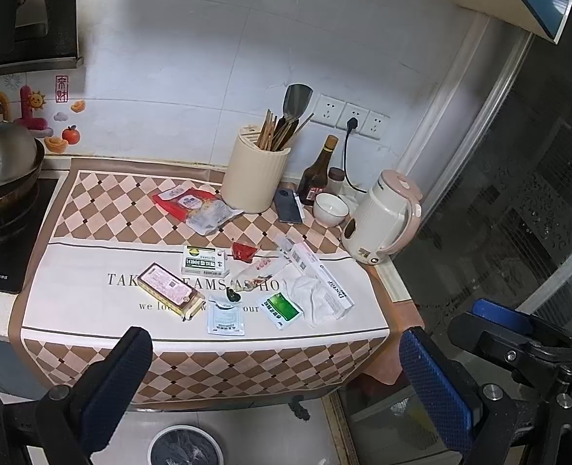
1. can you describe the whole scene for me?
it's a kitchen counter covered with a patterned mat, with small packets and boxes scattered over the middle. along the back there's a holder full of utensils, a dark bottle, a small bowl and a kettle, with wall sockets above. part of a stove and a pan show on the left, and the gripper's dark jaws poke in from the bottom and right.
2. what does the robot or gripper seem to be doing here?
maybe picking up or tidying small packets
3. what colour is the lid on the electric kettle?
light pink
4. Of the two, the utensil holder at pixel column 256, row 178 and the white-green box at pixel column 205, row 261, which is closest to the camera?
the white-green box
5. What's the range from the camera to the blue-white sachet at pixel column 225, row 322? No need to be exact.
56 cm
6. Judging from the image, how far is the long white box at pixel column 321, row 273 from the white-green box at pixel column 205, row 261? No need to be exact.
29 cm
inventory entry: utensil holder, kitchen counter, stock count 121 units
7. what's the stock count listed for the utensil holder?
121 units
